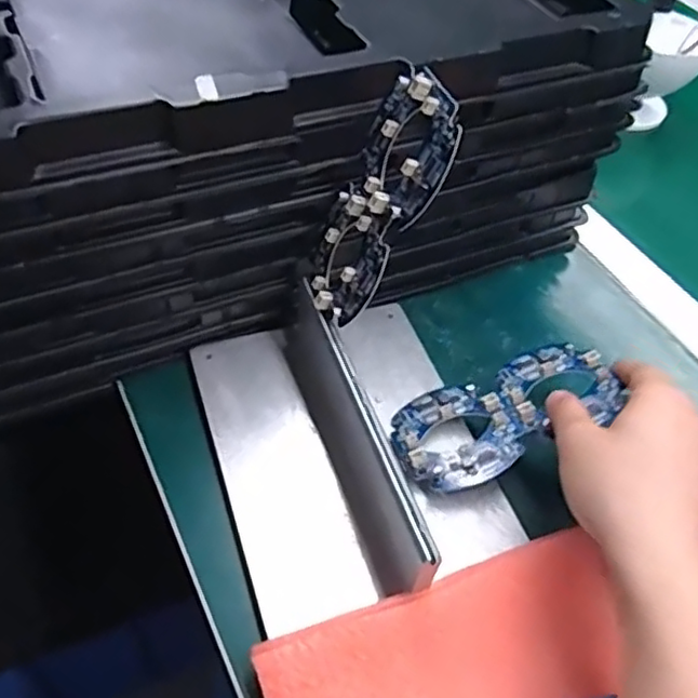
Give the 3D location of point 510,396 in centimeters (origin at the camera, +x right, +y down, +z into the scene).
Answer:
(9.1, 2.7, 38.3)

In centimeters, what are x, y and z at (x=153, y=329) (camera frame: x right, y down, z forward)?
(-11.2, -1.1, 39.0)

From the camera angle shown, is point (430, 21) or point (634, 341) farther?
point (634, 341)

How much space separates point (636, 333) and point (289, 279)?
24.7 cm

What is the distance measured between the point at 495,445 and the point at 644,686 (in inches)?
5.70

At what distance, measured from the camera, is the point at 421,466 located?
14.19 inches

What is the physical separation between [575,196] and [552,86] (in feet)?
0.370

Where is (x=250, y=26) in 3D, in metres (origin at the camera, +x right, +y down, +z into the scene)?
(-0.059, -0.191, 0.401)

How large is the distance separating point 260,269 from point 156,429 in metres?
0.110

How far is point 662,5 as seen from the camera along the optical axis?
59.6 centimetres

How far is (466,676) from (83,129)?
290 millimetres

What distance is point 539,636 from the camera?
310mm

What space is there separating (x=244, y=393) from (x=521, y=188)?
0.746ft

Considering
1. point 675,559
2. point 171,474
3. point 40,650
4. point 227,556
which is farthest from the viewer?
point 40,650

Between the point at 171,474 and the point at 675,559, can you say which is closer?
the point at 675,559

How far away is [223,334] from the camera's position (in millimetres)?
418

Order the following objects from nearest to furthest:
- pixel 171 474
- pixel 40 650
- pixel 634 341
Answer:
pixel 171 474 < pixel 634 341 < pixel 40 650

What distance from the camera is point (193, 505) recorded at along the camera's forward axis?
1.196ft

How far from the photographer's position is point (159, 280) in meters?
0.365

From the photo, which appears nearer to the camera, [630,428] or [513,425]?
[630,428]

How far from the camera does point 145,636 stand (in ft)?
2.561

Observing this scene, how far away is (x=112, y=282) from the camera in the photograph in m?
0.352

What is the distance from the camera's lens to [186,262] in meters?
0.363
